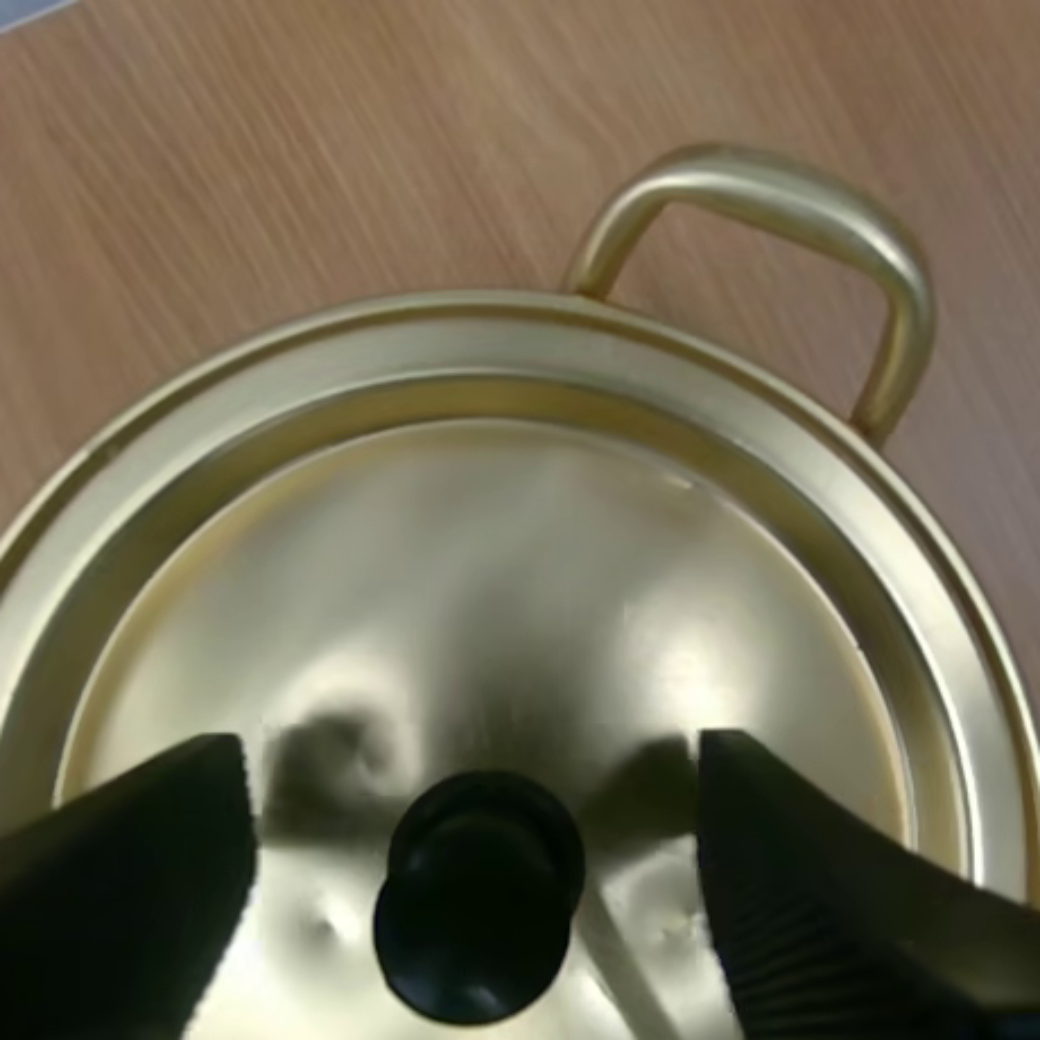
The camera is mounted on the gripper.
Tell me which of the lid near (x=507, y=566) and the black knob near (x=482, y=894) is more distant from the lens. The lid.
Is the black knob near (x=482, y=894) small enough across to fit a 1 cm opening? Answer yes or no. No.
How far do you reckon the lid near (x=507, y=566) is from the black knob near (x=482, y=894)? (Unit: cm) About 5.1 cm.
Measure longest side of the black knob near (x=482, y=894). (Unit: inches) About 1.3 in.
